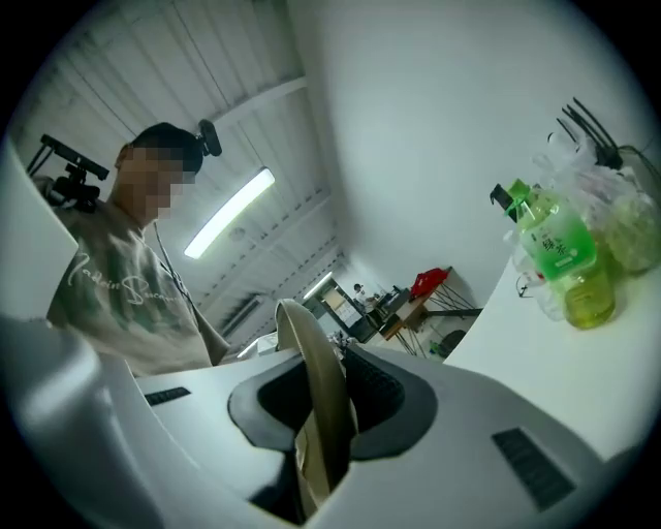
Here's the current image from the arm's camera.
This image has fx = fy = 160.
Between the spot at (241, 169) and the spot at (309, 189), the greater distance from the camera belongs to the spot at (309, 189).
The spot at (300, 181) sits 2.07 meters from the camera.
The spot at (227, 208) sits 1.24 meters from the camera.
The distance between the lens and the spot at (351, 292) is 5.06 meters.
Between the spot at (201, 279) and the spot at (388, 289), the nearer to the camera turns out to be the spot at (201, 279).
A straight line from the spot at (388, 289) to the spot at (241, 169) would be 3.85 meters long.
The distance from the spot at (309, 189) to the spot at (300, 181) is 0.27 meters.
